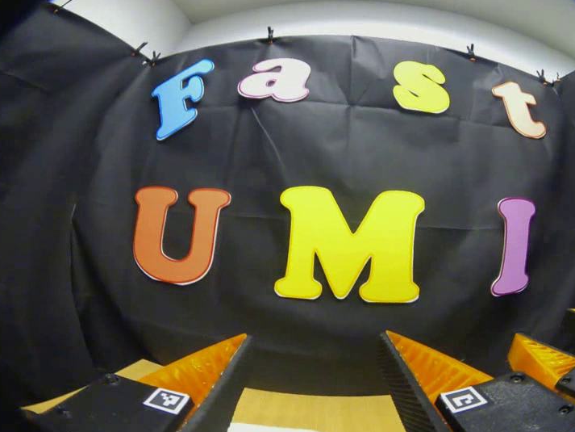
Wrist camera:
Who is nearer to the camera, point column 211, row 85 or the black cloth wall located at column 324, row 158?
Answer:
the black cloth wall located at column 324, row 158
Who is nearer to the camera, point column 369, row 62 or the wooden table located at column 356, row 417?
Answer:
the wooden table located at column 356, row 417
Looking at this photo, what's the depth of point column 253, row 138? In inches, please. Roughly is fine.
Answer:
roughly 25 in
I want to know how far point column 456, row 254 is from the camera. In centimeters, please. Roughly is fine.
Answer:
roughly 51 cm
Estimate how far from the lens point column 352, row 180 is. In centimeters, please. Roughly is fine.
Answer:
roughly 58 cm
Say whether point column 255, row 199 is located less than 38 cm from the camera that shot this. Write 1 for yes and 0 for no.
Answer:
0
